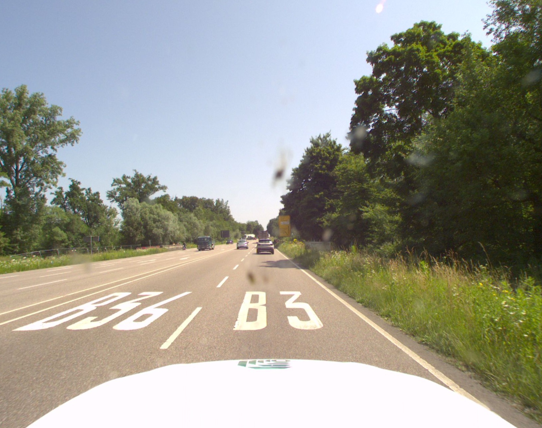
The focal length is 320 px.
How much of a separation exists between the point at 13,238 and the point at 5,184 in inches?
629

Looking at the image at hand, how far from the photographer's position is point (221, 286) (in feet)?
33.0

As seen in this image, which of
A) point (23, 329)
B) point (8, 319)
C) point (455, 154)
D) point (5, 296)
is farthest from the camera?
point (455, 154)

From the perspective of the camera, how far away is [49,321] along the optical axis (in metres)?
6.02

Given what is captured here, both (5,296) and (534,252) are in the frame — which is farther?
(534,252)

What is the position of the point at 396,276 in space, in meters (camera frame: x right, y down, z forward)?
(3.07, 1.52, 7.96)

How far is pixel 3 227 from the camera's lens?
6260cm

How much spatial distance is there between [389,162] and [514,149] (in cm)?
1147

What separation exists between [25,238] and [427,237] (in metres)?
74.0

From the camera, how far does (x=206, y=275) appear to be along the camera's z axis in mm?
13146

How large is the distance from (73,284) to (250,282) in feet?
22.4

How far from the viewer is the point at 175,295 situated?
338 inches

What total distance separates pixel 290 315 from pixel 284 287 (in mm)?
3607

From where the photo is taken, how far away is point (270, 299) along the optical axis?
8.04 m

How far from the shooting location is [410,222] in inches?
903

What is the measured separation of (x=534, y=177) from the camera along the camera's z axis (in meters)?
13.0

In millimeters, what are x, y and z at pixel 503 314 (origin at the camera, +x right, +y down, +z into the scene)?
(2818, 1214, 3967)

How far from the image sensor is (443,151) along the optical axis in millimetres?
13841

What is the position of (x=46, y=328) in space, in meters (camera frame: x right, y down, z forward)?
(-3.99, 2.01, 5.50)

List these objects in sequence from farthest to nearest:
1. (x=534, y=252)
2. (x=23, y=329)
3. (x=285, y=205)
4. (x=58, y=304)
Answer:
(x=285, y=205) → (x=534, y=252) → (x=58, y=304) → (x=23, y=329)

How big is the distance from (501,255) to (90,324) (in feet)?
54.1

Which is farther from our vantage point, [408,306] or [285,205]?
[285,205]

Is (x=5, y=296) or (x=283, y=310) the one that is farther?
(x=5, y=296)
